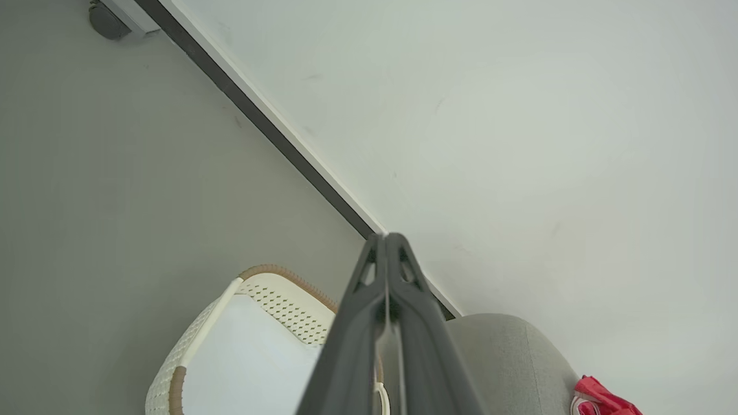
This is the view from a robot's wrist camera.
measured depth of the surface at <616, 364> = 0.99 m.
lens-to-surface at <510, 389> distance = 0.53 m.
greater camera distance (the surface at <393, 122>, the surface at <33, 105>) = The surface at <393, 122>.
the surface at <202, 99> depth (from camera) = 0.67 m.
